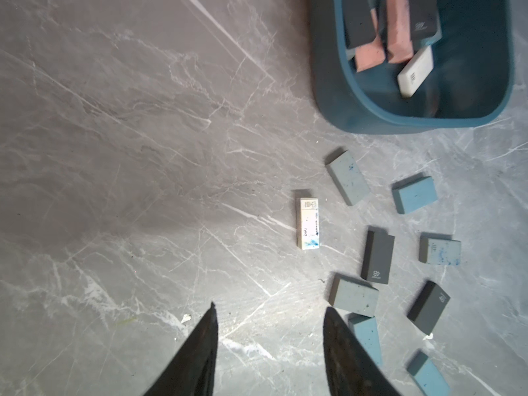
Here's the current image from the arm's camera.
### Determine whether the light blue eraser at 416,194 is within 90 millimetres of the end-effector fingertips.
No

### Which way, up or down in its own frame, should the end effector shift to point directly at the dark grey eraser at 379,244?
Down

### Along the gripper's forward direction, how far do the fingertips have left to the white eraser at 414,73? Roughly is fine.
18 centimetres

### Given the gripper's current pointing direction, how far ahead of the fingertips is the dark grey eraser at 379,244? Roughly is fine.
11 centimetres

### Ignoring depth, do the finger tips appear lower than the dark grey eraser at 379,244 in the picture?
Yes

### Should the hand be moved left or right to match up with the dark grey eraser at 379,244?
Right

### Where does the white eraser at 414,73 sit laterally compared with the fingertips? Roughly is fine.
14 centimetres to the right

